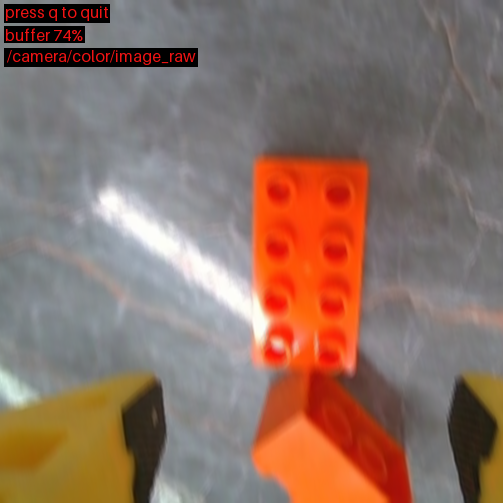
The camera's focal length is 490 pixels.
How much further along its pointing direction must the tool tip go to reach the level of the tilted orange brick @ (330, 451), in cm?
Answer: 2.1
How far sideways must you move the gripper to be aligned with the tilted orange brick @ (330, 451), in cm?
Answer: right by 0.7
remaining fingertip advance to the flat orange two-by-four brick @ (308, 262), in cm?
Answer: 5.2
